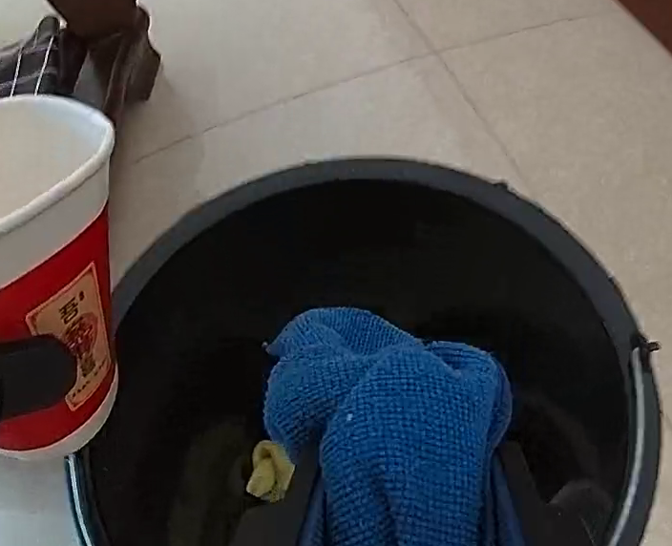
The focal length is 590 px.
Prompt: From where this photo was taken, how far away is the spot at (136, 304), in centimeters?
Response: 26.1 cm

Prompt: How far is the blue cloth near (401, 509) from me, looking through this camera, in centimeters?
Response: 9.2 cm

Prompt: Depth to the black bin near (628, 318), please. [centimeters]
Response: 21.3 cm

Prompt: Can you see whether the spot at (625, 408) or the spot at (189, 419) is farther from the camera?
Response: The spot at (189, 419)

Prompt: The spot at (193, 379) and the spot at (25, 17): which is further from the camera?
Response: The spot at (25, 17)

